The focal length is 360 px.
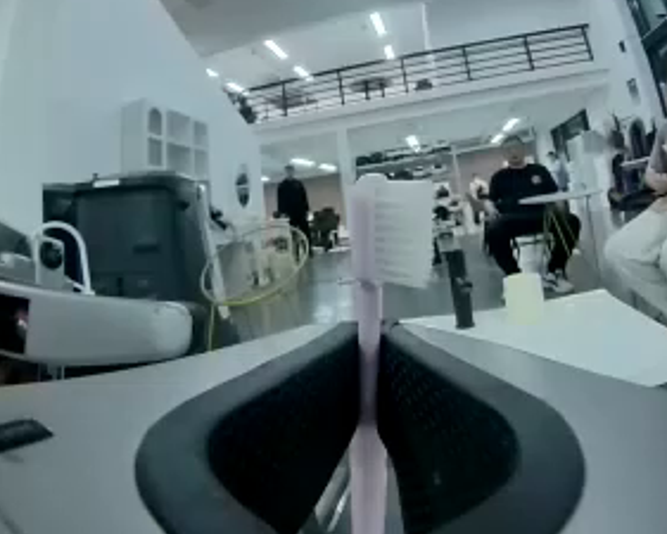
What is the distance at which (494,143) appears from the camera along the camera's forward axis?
21.121 ft

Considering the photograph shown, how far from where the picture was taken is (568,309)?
2.358 feet

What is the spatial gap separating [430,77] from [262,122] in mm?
3366

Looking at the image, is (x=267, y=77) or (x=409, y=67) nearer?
(x=409, y=67)

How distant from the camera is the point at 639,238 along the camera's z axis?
3.650ft

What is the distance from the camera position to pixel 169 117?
292.1cm

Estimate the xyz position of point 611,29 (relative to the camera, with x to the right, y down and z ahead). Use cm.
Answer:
(463.1, -355.2, 393.8)

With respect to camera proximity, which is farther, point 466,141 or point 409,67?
point 466,141

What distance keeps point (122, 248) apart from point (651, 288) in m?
2.152

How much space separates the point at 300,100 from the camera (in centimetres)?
658.5

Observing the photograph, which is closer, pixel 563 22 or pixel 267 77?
pixel 563 22

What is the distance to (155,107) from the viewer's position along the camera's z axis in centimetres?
273.2

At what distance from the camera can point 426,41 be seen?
5.611m

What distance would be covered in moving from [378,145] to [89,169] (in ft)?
18.695

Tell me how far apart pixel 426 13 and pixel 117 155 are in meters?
6.003

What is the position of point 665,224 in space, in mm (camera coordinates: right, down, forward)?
(1243, -58, 1053)

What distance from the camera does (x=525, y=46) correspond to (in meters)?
4.992
